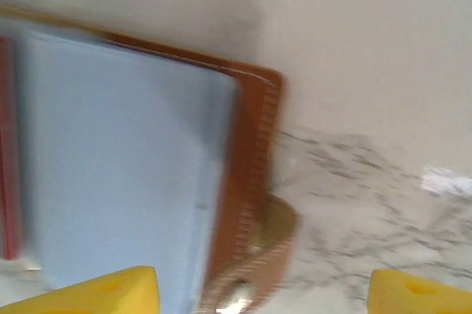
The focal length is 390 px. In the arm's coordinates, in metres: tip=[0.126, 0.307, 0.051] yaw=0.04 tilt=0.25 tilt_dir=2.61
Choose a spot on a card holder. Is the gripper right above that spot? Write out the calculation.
Card holder: at (256, 224)
Going straight down, the gripper lands at: (289, 212)
Error right in the image ≈ -0.011 m
Error up in the image ≈ -0.005 m
Image right, in the arm's axes = (cos(yaw), sin(yaw)) = (cos(0.04), sin(0.04)) = (0.999, 0.040)
Image up, in the arm's axes = (-sin(yaw), cos(yaw)) = (-0.040, 0.999)
Move = error right · image right + error up · image up = -0.011 · (0.999, 0.040) + (-0.005) · (-0.040, 0.999) = (-0.011, -0.005) m
Goal = tip + move = (0.126, 0.307) + (-0.011, -0.005) = (0.115, 0.302) m
Distance to move = √((-0.011)² + (-0.005)²) = 0.012 m
Lined up (within 0.02 m)? 0.012 < 0.02, so yes
